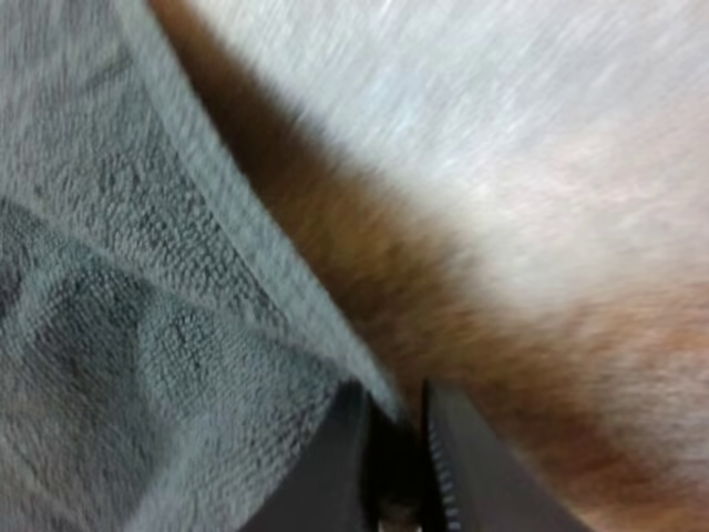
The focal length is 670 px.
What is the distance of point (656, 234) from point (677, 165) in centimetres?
1.3

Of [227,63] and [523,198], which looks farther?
[227,63]

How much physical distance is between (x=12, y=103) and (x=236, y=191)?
68 millimetres

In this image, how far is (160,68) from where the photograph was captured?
154mm

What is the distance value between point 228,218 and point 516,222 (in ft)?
0.197

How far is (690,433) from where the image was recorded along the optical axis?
4.84 inches

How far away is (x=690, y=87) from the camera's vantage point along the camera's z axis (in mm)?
122

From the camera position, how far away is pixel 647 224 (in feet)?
0.412

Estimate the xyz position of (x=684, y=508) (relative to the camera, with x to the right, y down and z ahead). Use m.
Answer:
(0.058, 0.042, 0.123)

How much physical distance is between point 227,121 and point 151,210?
0.029 metres

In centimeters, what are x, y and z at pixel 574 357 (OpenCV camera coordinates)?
(4.0, 1.5, 12.8)

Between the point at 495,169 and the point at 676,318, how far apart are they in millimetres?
44

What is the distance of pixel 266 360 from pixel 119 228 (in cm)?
4.6

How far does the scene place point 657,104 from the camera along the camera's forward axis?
0.407 ft

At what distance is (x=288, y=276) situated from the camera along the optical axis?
0.449ft

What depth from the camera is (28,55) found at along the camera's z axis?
16.8 cm

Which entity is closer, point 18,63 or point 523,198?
point 523,198

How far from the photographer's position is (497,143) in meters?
0.138

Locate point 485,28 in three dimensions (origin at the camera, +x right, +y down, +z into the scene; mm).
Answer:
(25, -51, 138)

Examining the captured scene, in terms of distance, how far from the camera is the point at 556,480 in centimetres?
12.9
